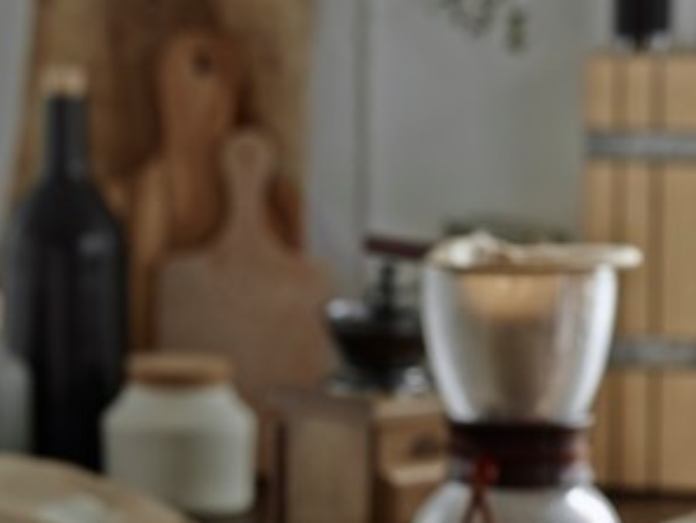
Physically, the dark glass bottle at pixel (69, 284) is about 0.8 feet in length.
